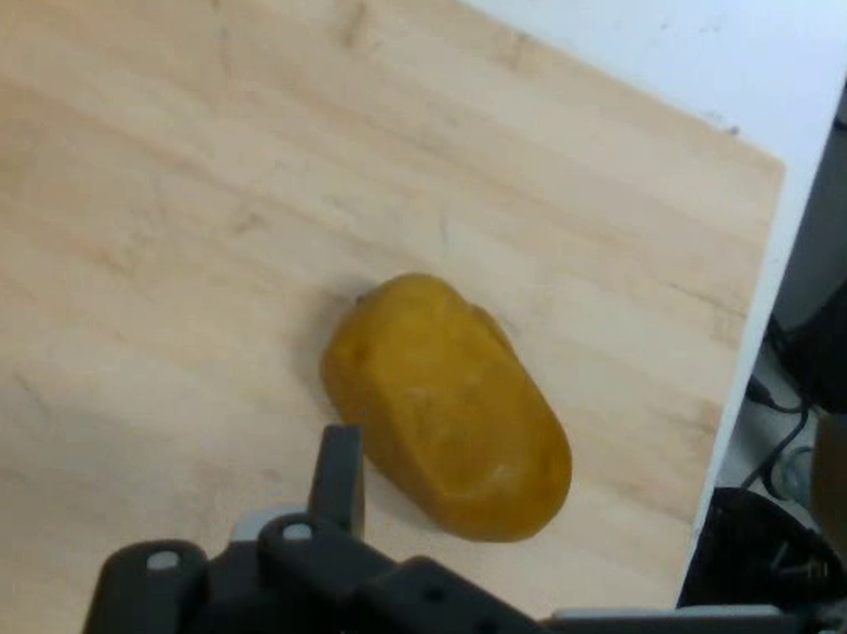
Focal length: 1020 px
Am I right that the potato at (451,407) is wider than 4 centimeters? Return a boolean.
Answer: True
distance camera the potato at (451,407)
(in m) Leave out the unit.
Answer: 0.305
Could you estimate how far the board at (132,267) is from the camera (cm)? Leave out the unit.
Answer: 34.3
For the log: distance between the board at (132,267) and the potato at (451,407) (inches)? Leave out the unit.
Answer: 4.8
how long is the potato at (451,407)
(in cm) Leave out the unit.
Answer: 9.0
